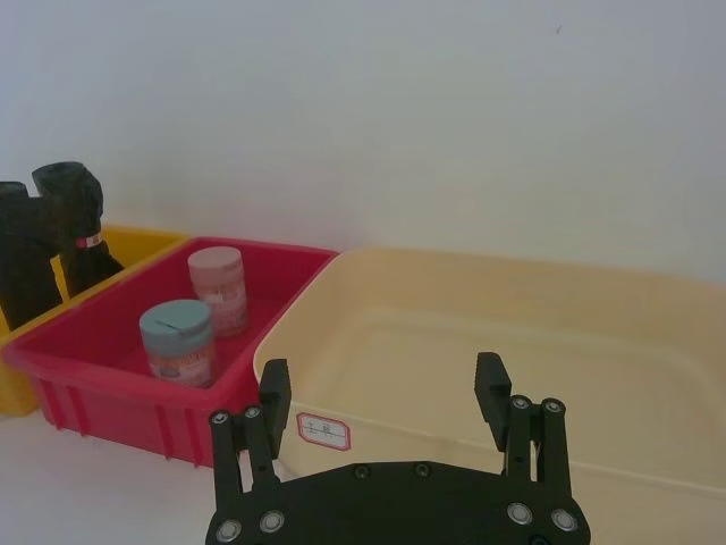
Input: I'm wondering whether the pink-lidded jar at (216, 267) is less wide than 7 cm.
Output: yes
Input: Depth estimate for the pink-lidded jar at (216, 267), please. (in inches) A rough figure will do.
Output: The camera is 16 in from the pink-lidded jar at (216, 267).
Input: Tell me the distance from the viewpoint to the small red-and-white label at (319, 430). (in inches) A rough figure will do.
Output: I'd estimate 9 in.
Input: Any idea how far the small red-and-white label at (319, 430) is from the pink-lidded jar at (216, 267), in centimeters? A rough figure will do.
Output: Just about 22 cm.
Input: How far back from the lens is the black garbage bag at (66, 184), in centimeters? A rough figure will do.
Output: That's 40 cm.
